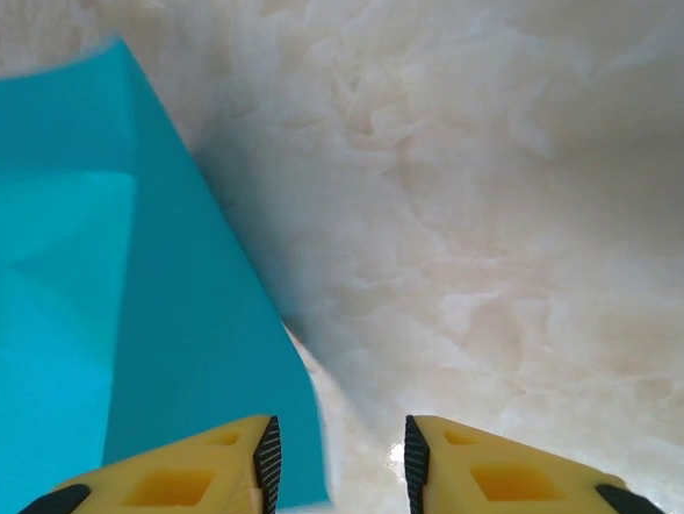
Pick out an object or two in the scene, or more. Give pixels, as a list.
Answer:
- paper [50, 329]

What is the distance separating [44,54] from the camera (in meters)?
0.352

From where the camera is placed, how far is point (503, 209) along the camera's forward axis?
15.9 cm

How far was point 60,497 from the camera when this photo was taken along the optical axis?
6.2cm

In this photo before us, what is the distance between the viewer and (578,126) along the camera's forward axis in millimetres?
144

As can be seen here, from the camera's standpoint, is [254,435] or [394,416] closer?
[254,435]

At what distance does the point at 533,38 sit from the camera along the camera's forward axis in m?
0.150

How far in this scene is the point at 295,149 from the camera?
0.212m

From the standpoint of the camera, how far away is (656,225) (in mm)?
134

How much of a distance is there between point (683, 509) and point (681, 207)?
0.294 feet

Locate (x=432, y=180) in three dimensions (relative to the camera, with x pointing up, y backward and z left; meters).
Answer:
(0.029, -0.174, -0.034)

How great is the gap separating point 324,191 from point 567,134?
99 mm

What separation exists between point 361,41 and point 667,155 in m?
0.119

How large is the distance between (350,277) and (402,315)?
29mm

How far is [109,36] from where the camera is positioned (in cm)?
29.6

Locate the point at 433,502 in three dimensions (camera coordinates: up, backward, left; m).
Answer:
(-0.040, -0.073, -0.015)

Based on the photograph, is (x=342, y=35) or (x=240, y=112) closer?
(x=342, y=35)

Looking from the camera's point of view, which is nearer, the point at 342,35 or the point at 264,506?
the point at 264,506
